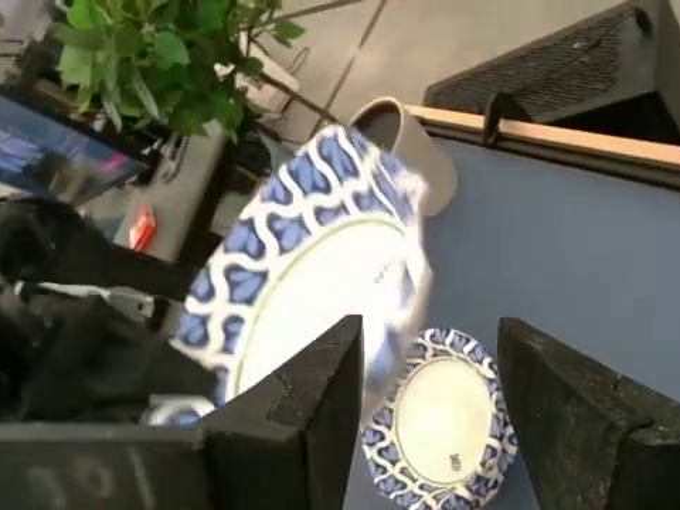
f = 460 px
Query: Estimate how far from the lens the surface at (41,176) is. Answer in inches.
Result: About 45.1 inches from the camera.
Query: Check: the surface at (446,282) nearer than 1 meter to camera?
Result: Yes
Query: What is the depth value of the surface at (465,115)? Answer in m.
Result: About 0.663 meters from the camera.
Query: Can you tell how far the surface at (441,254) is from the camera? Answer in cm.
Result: That's 61.8 centimeters.
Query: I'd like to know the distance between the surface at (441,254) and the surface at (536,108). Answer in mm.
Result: Close to 487 millimeters.
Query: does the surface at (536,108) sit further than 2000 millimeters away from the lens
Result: No
